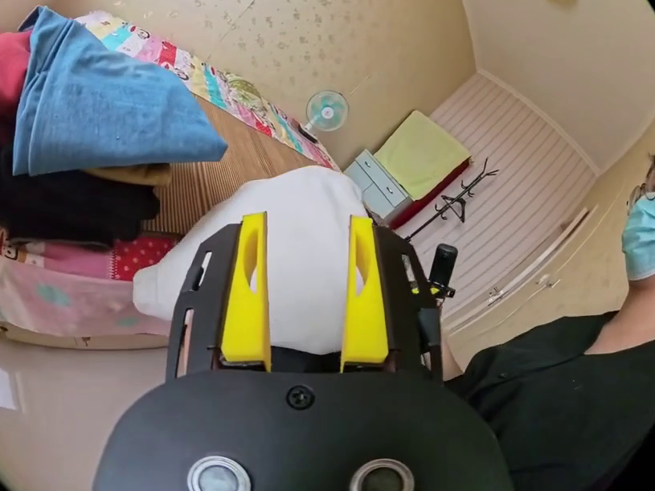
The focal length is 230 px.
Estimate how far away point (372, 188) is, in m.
4.393
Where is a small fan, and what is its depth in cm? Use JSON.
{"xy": [327, 109], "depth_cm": 287.3}
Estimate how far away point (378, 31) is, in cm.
252.2
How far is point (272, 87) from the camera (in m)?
2.745
